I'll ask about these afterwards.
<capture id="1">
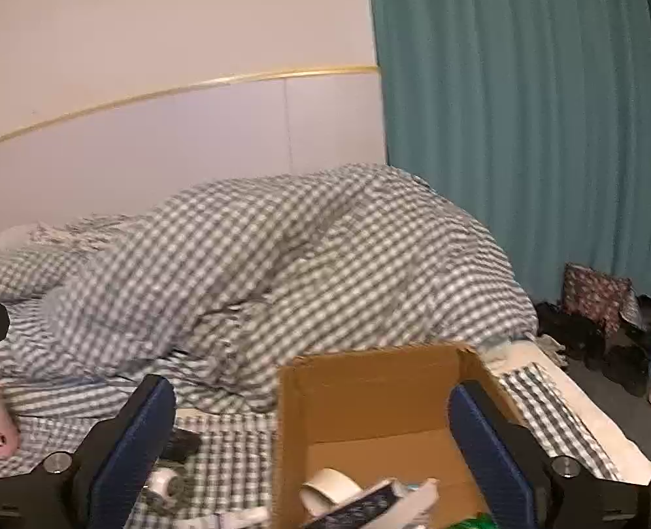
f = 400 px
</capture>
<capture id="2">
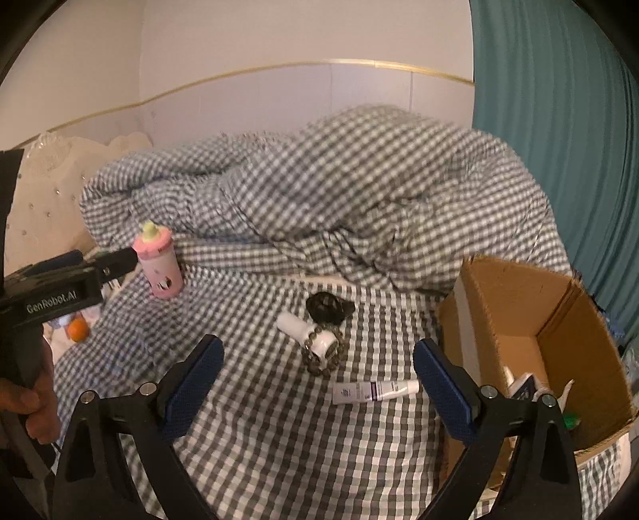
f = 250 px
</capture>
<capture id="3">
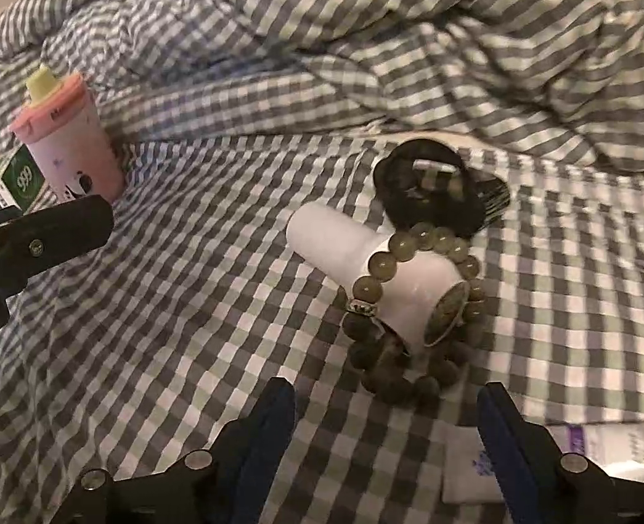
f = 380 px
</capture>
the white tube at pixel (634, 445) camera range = 9.7 cm
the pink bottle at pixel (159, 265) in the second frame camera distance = 40.7 cm
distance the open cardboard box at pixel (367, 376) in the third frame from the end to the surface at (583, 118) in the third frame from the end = 168.1 cm
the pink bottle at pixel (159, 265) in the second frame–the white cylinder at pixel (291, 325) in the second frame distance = 28.7 cm
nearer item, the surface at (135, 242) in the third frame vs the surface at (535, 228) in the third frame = The surface at (535, 228) in the third frame
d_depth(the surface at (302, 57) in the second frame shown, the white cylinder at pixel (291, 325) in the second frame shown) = 52.3 cm
